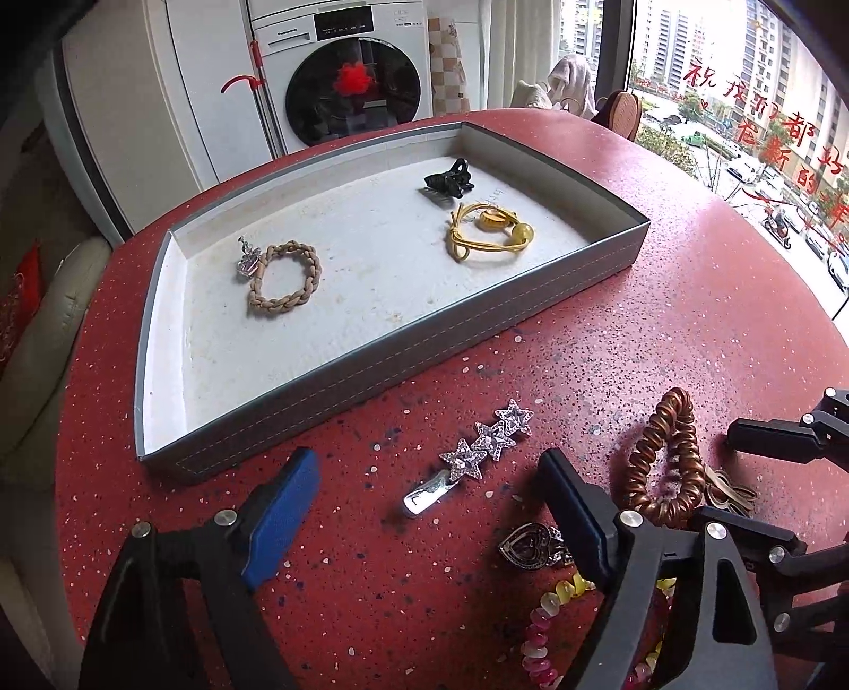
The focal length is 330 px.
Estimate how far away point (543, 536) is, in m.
0.10
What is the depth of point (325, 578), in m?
0.10
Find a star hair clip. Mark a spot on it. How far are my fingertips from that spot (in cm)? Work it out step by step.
Where the fingertips would meet: at (427, 448), depth ~ 13.1 cm
Star hair clip: at (464, 460), depth ~ 11.5 cm
Ahead = object depth - fingertip depth = 11.5 - 13.1 = -1.6 cm
Right of the fingertips ~ 1.4 cm
Down from the fingertips ~ 0.1 cm
Straight-line distance = sqrt(ahead**2 + right**2 + down**2) = sqrt((-1.6)**2 + 1.4**2 + 0.1**2) = 2.1 cm
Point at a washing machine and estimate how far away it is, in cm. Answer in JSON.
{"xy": [361, 92], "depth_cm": 84.3}
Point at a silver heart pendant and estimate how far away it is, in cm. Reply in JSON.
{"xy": [531, 547], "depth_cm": 9.9}
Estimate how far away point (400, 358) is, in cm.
12.7
